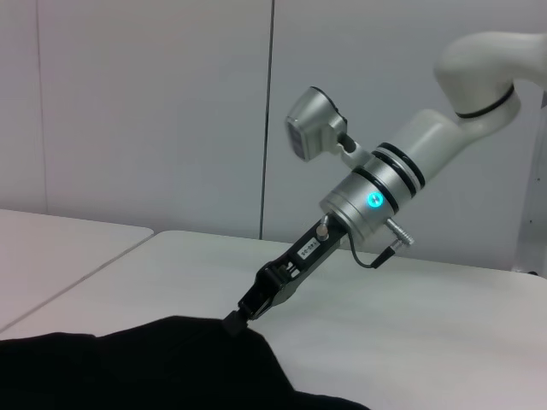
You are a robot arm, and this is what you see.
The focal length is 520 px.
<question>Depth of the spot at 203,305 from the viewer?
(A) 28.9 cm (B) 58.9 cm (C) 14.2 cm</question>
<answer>(B) 58.9 cm</answer>
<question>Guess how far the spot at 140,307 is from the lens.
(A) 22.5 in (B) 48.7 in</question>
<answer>(A) 22.5 in</answer>
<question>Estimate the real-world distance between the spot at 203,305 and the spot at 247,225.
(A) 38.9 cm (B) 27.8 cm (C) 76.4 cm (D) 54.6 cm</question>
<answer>(B) 27.8 cm</answer>
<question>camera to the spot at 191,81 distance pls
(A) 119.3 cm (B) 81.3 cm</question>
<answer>(B) 81.3 cm</answer>
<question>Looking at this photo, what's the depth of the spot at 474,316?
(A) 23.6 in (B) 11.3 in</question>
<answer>(A) 23.6 in</answer>
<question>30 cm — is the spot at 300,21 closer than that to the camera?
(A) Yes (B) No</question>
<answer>(B) No</answer>
